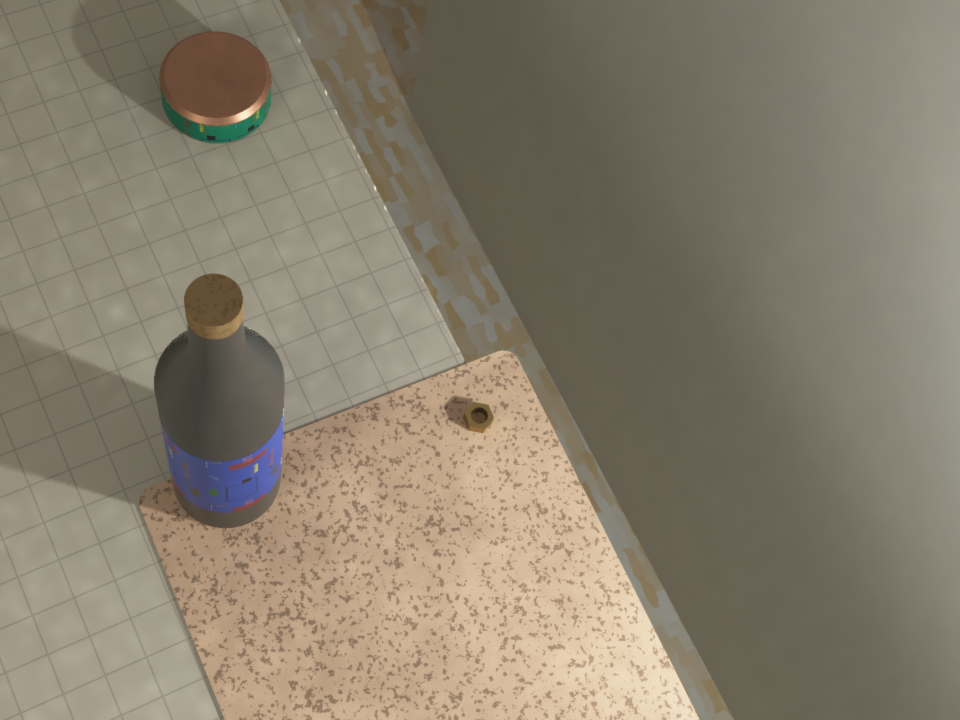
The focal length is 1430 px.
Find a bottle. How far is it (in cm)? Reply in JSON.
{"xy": [221, 409], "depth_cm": 80.8}
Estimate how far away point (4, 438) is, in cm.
100.0
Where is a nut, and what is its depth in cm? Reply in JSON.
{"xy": [482, 410], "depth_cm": 105.1}
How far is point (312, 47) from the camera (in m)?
2.158
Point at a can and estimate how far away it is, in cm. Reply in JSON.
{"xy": [215, 87], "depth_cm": 109.0}
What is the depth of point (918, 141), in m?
1.064
